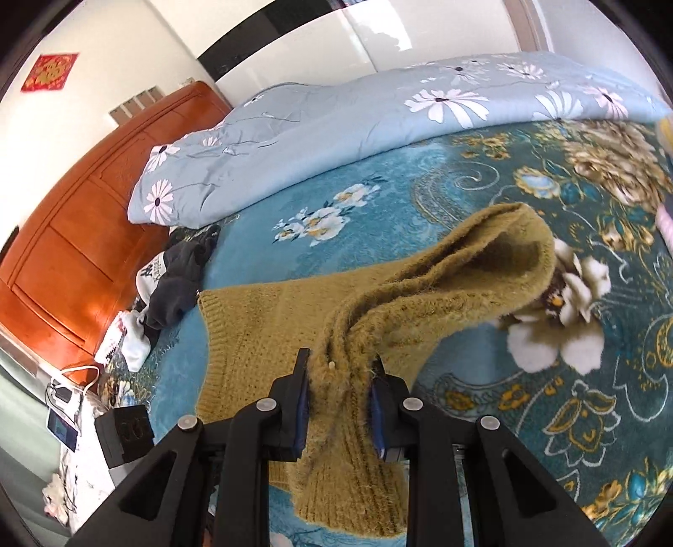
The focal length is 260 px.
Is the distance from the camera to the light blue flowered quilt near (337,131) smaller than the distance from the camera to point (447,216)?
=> no
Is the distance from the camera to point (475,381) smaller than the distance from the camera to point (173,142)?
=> yes
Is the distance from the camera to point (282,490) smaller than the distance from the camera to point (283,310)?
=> yes
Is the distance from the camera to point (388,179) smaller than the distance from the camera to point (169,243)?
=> yes
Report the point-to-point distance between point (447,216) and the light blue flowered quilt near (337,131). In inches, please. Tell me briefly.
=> Approximately 16.7 inches.
